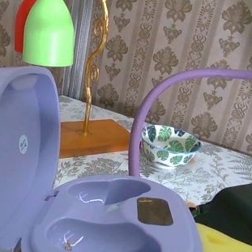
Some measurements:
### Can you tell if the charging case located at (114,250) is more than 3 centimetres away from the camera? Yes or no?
yes

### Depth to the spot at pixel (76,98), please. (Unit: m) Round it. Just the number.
0.95

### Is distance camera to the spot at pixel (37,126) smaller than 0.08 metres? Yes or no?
no

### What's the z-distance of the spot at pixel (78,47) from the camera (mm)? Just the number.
895

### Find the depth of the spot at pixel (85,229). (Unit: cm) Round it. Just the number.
7

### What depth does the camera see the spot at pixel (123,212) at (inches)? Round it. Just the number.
3

